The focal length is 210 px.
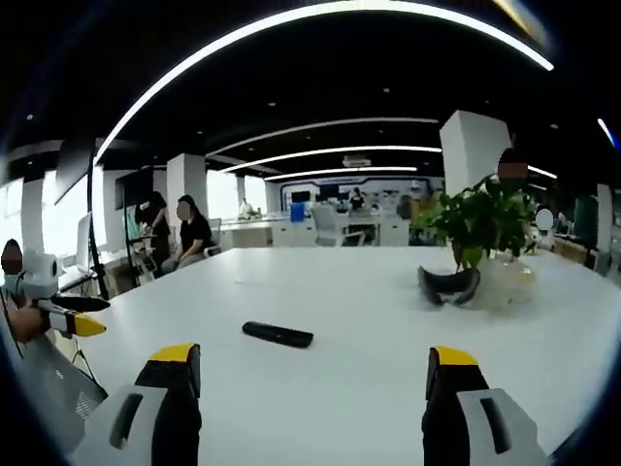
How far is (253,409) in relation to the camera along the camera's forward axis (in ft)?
0.66

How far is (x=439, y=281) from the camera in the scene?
0.44m

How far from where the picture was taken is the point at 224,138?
302.8cm

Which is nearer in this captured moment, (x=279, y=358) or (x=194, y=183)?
(x=279, y=358)

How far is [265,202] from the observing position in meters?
4.96

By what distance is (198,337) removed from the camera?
0.36m

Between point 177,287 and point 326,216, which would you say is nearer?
point 177,287

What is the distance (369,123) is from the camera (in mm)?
3015

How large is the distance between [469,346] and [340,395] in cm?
24.9

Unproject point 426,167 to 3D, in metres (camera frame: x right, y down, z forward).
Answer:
(3.023, -2.170, 4.460)

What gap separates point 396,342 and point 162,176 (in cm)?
478.9

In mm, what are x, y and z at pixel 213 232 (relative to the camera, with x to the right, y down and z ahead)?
(-1129, -203, 2185)

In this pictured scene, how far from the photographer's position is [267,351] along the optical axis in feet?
1.07

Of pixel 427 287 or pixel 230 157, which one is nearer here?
pixel 427 287

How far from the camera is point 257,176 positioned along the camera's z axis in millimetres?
4942

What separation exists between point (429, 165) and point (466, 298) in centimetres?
542.2

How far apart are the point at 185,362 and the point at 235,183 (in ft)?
18.46

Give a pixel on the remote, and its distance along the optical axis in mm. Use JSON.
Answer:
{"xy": [277, 335], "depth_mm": 362}
